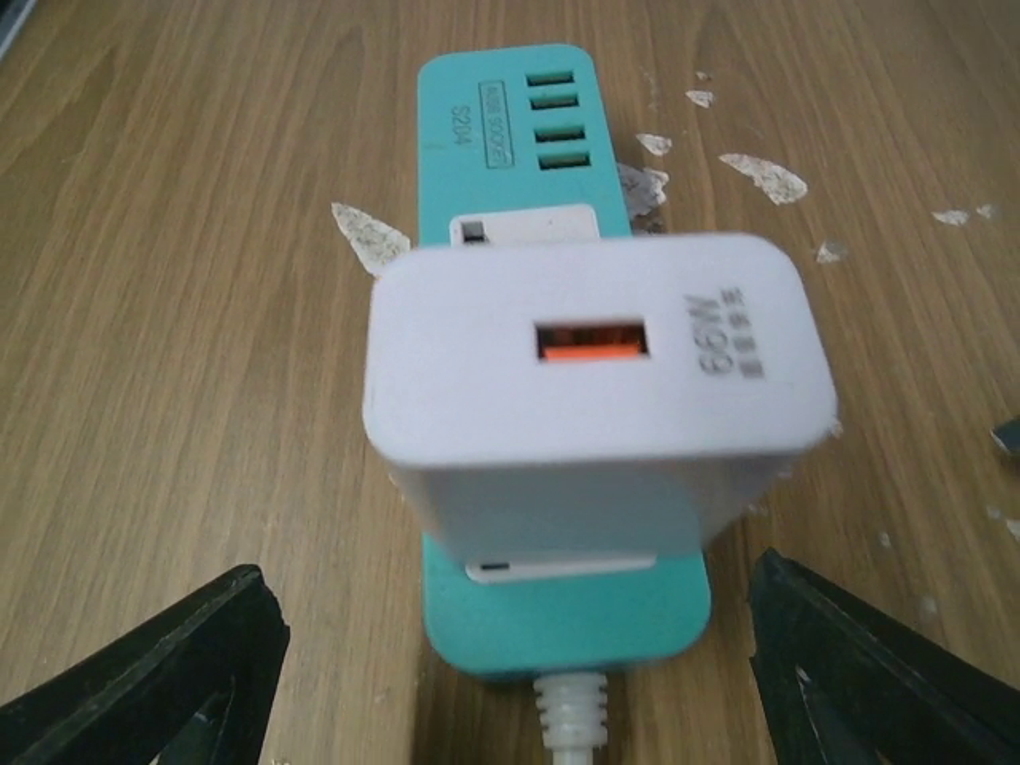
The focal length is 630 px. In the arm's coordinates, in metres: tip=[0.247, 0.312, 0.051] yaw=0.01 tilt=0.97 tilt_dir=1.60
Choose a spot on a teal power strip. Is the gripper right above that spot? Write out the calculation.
Teal power strip: pixel (512, 118)
Where the gripper would land: (516, 609)
Error right in the image ≈ -0.001 m
Error up in the image ≈ 0.120 m
Image right, in the arm's axes = (cos(yaw), sin(yaw)) = (cos(0.01), sin(0.01)) = (1.000, 0.010)
Image up, in the arm's axes = (-sin(yaw), cos(yaw)) = (-0.010, 1.000)
Move = error right * image right + error up * image up = -0.001 * (1.000, 0.010) + 0.120 * (-0.010, 1.000) = (-0.002, 0.120) m
Goal = tip + move = (0.247, 0.312) + (-0.002, 0.120) = (0.245, 0.432) m
Distance to move = sqrt((-0.002)^2 + 0.120^2) = 0.120 m
Lined up (within 0.02 m)? 0.120 >= 0.02, so no
